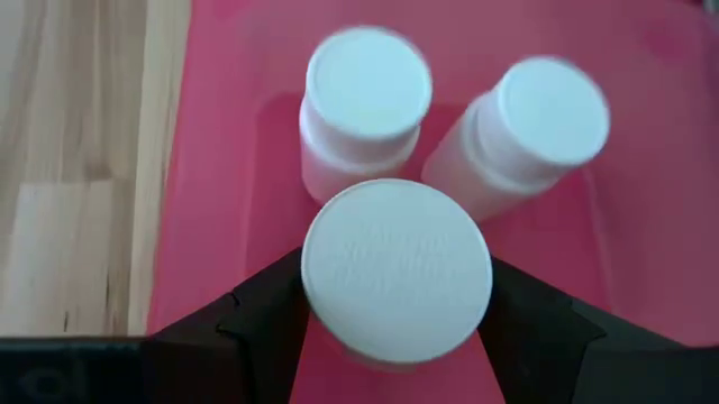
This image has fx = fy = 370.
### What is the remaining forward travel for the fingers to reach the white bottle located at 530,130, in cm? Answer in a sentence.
Counting only the direction the gripper points, the white bottle located at 530,130 is ahead of the jaw tips by 1.4 cm.

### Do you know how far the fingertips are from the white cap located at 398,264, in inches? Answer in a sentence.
The white cap located at 398,264 sits 1.1 in from the gripper's fingertips.

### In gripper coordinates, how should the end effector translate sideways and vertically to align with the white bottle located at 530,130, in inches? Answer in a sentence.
Aligning the claw with the white bottle located at 530,130 in the gripper's frame takes 1.6 in right and 1.5 in up.

